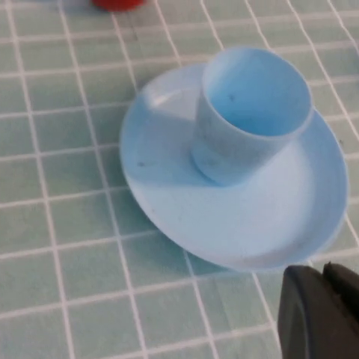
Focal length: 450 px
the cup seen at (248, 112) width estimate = 0.096m
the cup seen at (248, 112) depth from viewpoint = 0.363m
